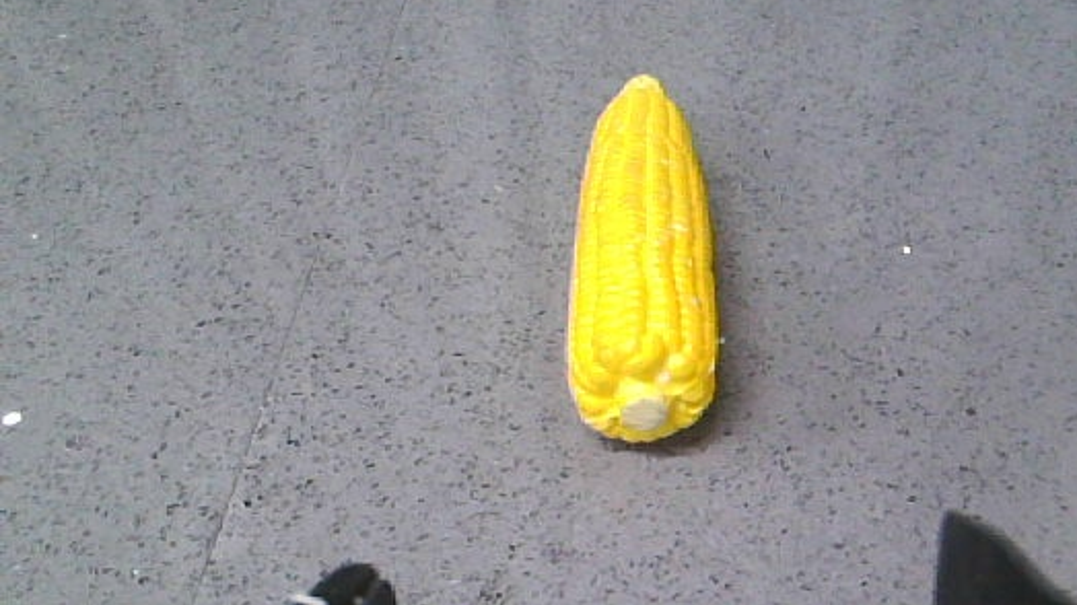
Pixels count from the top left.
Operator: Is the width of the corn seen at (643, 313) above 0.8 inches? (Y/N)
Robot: Y
